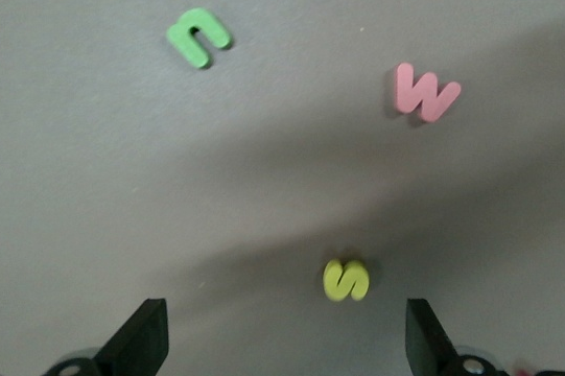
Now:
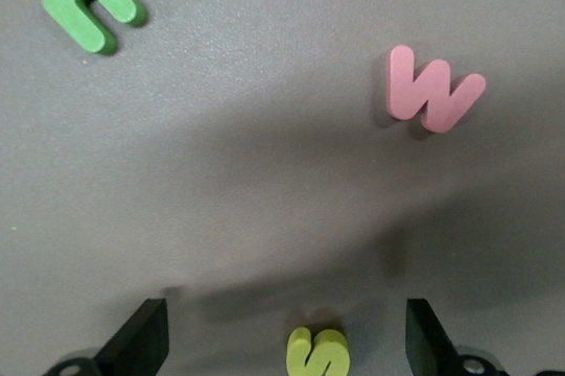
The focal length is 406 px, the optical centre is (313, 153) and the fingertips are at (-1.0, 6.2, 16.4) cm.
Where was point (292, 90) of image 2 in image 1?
[329, 94]
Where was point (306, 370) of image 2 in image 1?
[338, 289]
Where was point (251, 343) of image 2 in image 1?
[298, 271]
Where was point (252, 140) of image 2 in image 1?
[299, 130]
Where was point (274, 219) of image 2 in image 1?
[312, 186]
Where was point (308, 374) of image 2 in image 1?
[339, 292]
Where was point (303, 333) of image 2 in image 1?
[336, 263]
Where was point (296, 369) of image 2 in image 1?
[330, 289]
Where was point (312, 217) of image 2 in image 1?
[340, 184]
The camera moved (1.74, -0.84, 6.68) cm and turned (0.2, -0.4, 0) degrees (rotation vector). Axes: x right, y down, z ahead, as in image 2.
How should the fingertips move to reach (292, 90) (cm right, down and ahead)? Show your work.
Match in image 1: (329, 94)
Lens distortion: small
Corrected for the turn = (329, 94) rotated by (-0.2, 0.4, 0) degrees = (332, 95)
Shift in x = 332 - 292 = 40 px
Pixels from centre = 332 - 313 = 19 px
Depth = (focal length · move right - pixels from centre · move ahead) / shift = (406 · 1.74 - 19 · 6.68) / 40 = (706.44 - 126.92) / 40 = 579.52 / 40 = 14.5 cm
Right of the camera = (x - centre x) · depth / focal length = (292 - 313) · 14.5 / 406 = -0.8 cm
Down from the camera = (y - centre y) · depth / focal length = (90 - 153) · 14.5 / 406 = -2.2 cm
From the fingertips = (right, down, depth) - fingertips = (-0.8, -2.2, 14.5) - (-1.0, 6.2, 16.4) = (0.2, -8.4, -1.9) cm
Is that point where the fingertips would close? no
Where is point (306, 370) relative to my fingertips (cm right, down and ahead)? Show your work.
Match in image 1: (338, 289)
Lens distortion: small
Corrected for the turn = (338, 289) rotated by (-0.2, 0.4, 0) degrees = (341, 291)
Shift in y = 291 - 370 = -79 px
Pixels from centre = 291 - 153 = 138 px
Depth = (focal length · move down - pixels from centre · move ahead) / shift = (406 · (-0.84) - 138 · 6.68) / (-79) = (-341.04 - 921.84) / (-79) = -1262.88 / (-79) = 16.0 cm
Right of the camera = (x - centre x) · depth / focal length = (306 - 313) · 16.0 / 406 = -0.3 cm
Down from the camera = (y - centre y) · depth / focal length = (370 - 153) · 16.0 / 406 = 8.6 cm
From the fingertips = (right, down, depth) - fingertips = (-0.3, 8.6, 16.0) - (-1.0, 6.2, 16.4) = (0.7, 2.4, -0.4) cm
Is that point where the fingertips would close? no
